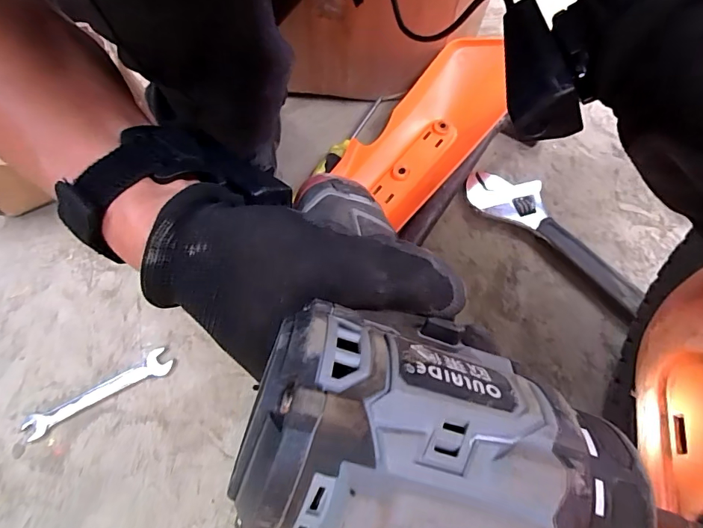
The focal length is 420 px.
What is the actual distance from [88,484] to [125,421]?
5.3cm

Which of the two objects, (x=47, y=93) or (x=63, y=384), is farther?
(x=63, y=384)

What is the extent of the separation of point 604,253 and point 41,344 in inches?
22.33

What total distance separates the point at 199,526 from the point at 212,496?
22 millimetres

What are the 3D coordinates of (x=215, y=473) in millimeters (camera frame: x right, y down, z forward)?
(-114, 174, 357)

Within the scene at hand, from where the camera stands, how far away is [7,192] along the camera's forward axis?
0.435 metres

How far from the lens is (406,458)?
94 millimetres

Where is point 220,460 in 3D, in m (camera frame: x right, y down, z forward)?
(-0.111, 0.165, 0.360)

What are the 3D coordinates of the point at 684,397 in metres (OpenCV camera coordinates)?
(0.125, 0.050, 0.165)

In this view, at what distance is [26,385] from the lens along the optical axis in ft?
1.267

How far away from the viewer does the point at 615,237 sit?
1.476 feet

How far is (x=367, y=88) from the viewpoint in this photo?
20.01 inches

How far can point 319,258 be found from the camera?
0.482 feet

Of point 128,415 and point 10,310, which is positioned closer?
point 128,415

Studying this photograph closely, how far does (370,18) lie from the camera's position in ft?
1.358

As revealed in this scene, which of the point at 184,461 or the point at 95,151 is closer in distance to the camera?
the point at 95,151

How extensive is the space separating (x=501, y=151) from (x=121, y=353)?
1.510ft

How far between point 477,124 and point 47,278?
0.500 m

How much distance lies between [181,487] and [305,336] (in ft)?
1.070

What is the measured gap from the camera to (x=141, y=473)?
0.356 meters

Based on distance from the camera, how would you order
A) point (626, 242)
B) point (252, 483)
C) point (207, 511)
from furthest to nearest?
point (626, 242), point (207, 511), point (252, 483)

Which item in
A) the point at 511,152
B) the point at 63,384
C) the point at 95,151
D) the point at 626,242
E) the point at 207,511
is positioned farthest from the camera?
the point at 511,152

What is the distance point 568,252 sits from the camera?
43.2 centimetres
